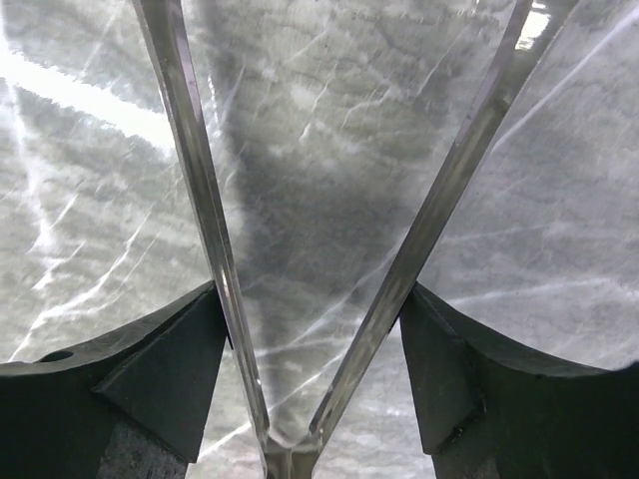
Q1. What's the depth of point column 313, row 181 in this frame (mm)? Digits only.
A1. 131

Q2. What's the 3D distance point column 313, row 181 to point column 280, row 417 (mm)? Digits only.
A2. 128

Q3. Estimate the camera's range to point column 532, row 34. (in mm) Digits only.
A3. 108

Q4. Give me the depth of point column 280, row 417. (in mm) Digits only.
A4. 196

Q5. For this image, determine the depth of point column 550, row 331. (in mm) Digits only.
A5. 166

